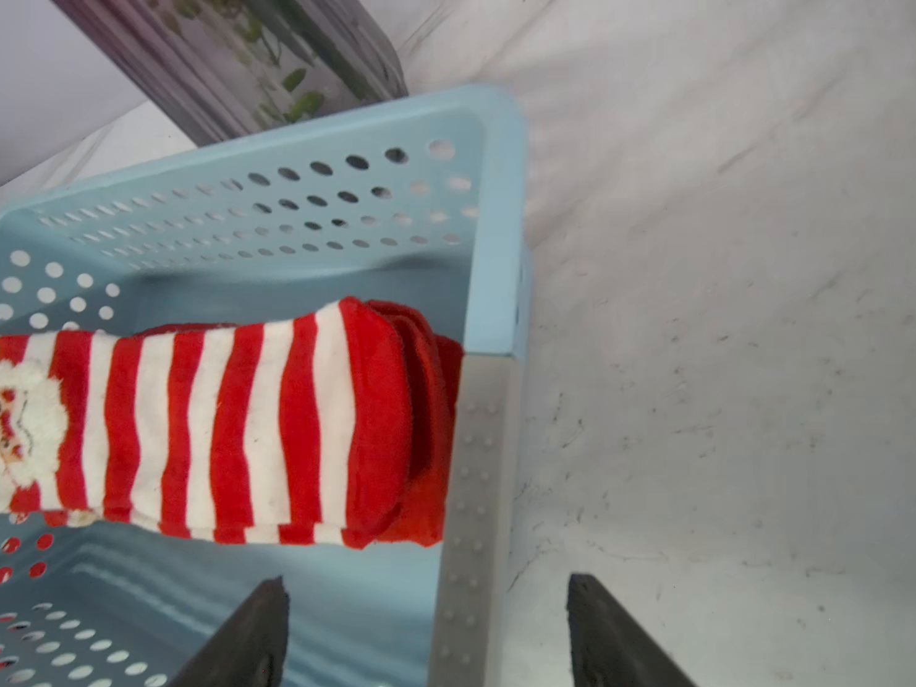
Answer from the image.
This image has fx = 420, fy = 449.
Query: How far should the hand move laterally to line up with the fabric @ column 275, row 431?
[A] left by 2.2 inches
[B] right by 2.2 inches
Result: A
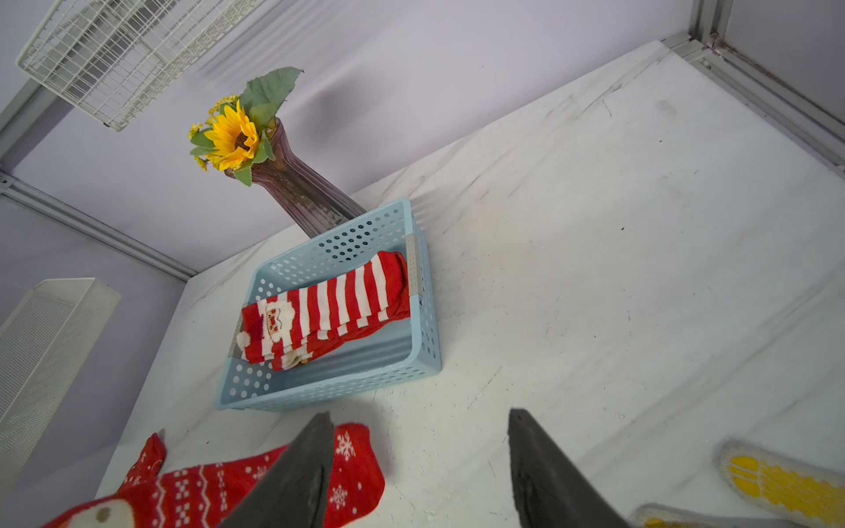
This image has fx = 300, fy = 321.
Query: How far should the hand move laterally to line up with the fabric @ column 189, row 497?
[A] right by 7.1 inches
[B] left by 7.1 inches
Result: B
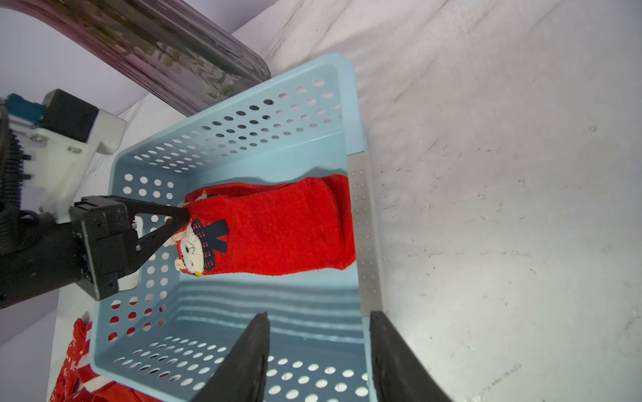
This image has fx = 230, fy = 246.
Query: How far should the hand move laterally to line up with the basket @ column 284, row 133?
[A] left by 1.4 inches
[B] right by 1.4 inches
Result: A
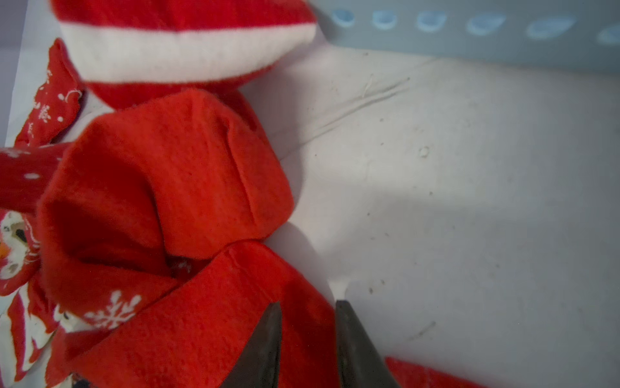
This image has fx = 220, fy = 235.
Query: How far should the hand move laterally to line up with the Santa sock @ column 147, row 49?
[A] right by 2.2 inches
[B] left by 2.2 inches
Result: B
